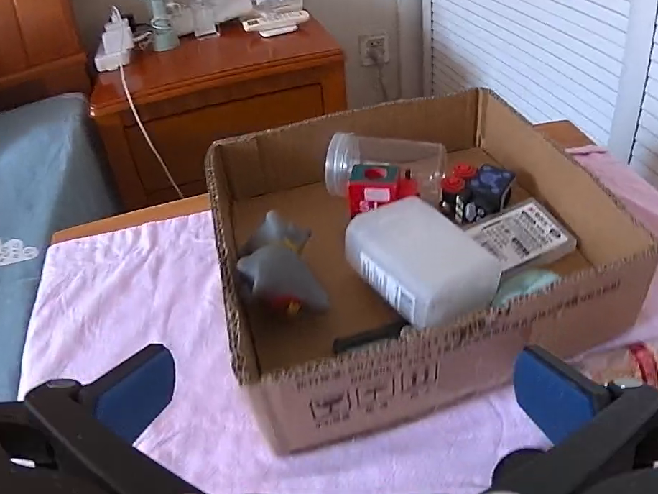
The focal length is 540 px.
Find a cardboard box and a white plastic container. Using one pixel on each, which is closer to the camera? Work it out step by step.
Cardboard box: pixel (312, 398), depth ≈ 25.1 cm
White plastic container: pixel (420, 261), depth ≈ 31.3 cm
Compare the depths: 25.1 < 31.3
Closer to the camera: cardboard box
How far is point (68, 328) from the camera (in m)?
0.372
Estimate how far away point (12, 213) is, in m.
0.659
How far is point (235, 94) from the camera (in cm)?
93.2
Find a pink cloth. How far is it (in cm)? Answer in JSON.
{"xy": [125, 290], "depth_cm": 40.2}
